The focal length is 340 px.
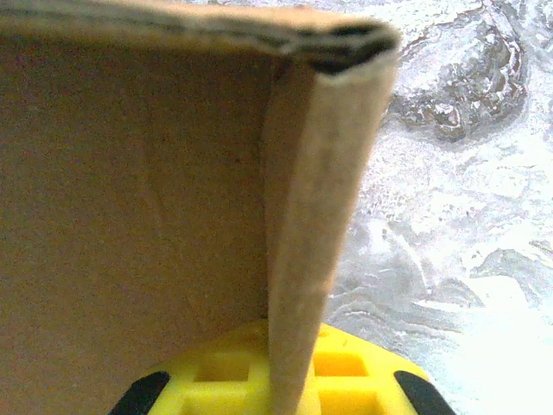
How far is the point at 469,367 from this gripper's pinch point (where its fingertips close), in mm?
114

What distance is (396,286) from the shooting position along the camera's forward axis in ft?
0.522

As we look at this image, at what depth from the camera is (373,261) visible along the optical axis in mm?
160

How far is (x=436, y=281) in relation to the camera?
16.4cm

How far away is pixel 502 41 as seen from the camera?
22.0cm

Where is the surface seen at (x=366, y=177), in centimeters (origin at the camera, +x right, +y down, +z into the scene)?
(4.6, -1.5, 17.3)

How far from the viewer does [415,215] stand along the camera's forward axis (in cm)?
17.1

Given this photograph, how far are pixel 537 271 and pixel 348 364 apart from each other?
16.0 centimetres

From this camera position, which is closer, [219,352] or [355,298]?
[219,352]

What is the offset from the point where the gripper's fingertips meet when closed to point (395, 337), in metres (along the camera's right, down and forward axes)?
(0.052, 0.023, 0.059)

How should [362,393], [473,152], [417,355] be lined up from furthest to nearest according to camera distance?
1. [473,152]
2. [417,355]
3. [362,393]

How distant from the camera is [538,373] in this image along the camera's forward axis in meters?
0.160

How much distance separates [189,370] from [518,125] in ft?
0.744

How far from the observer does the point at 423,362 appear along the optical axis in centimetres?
15.1

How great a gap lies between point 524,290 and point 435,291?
5.1 centimetres

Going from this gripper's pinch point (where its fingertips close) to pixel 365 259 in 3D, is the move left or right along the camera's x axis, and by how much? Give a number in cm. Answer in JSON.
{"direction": "right", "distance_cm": 4.0}

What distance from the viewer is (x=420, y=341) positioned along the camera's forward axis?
0.504 ft

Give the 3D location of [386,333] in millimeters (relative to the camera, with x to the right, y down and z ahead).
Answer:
(49, 57, 152)

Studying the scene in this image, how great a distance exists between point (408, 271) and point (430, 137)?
3.05 inches

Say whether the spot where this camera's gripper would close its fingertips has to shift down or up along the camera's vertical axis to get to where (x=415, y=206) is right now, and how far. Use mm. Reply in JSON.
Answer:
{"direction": "up", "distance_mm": 36}

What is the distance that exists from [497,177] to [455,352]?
9.9 cm

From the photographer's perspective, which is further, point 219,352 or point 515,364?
point 515,364

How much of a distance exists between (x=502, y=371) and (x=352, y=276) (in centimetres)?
8.4

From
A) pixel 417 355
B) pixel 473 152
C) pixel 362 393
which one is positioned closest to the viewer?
pixel 362 393

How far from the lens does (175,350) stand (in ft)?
0.352

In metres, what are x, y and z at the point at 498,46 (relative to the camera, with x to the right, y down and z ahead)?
(0.144, -0.105, 0.218)
